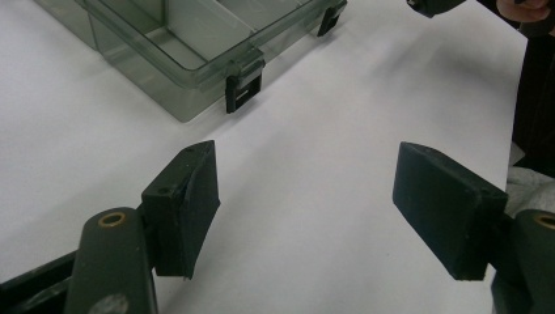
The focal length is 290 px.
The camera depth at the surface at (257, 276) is 13 centimetres.
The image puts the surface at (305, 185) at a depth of 16 centimetres.
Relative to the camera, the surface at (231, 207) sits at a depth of 14 centimetres.
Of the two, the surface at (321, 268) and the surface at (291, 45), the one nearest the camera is the surface at (321, 268).
